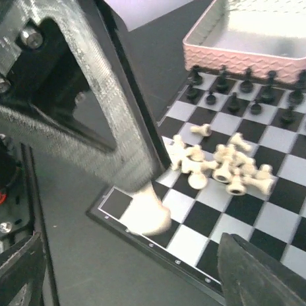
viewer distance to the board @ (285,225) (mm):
245
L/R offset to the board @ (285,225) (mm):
150 right
